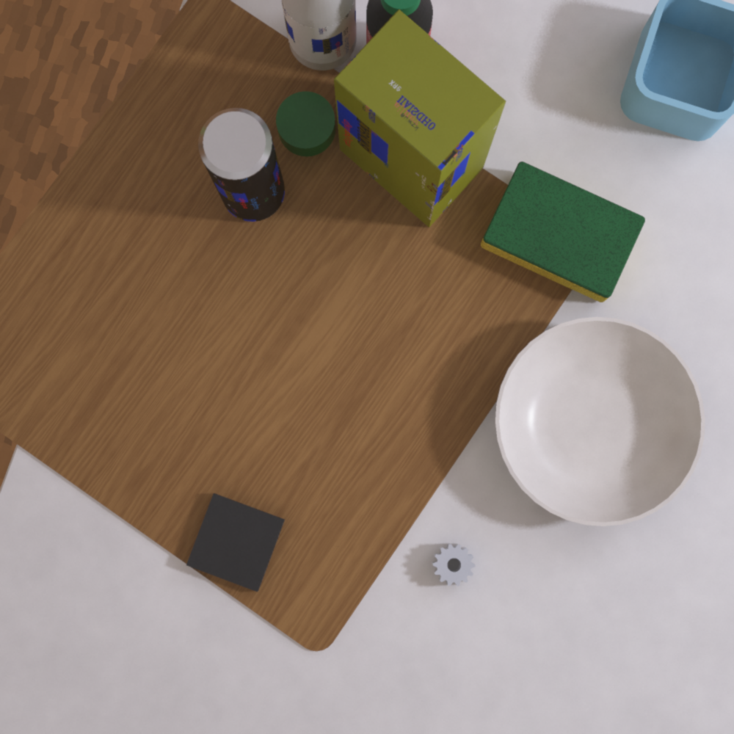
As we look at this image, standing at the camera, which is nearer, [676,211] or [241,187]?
[241,187]

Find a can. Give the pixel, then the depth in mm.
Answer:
[242, 164], 812 mm

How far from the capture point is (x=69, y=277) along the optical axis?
3.081 feet

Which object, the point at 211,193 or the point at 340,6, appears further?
the point at 211,193

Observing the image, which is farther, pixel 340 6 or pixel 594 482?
pixel 594 482

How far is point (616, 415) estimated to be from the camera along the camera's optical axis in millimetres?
923

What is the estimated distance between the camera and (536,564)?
2.998 feet

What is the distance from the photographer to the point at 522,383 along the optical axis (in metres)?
0.91

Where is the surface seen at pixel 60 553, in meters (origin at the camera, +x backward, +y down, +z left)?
(-0.916, 0.150, 0.247)

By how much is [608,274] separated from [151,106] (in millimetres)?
404

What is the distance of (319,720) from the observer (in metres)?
0.90

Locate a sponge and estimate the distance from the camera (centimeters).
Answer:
[563,232], 91.4 centimeters

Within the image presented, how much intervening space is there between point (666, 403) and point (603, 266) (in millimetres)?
121

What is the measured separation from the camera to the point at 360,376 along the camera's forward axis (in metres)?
0.93

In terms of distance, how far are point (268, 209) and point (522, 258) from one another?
20.8 cm

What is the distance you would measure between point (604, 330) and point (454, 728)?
0.34 meters

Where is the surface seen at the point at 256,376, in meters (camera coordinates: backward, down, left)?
(-0.929, 0.008, 0.090)

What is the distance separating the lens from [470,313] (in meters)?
0.94

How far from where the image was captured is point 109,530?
918mm
